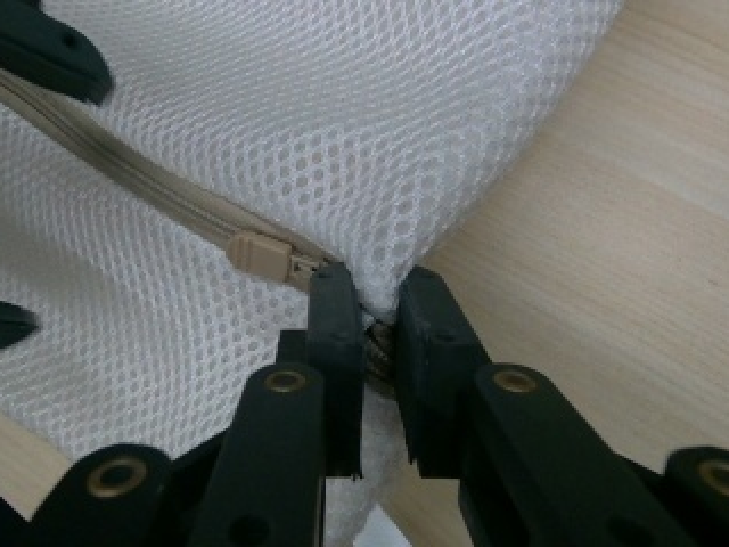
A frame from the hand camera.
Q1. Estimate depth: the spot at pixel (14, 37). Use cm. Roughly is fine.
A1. Close to 10 cm.

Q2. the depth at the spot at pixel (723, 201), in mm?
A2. The camera is 148 mm from the spot at pixel (723, 201).

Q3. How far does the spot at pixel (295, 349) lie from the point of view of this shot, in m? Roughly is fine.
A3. I'd estimate 0.08 m.

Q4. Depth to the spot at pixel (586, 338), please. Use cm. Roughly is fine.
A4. Close to 14 cm.

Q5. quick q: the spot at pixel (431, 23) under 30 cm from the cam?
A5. Yep

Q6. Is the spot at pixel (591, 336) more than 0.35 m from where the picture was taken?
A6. Nope

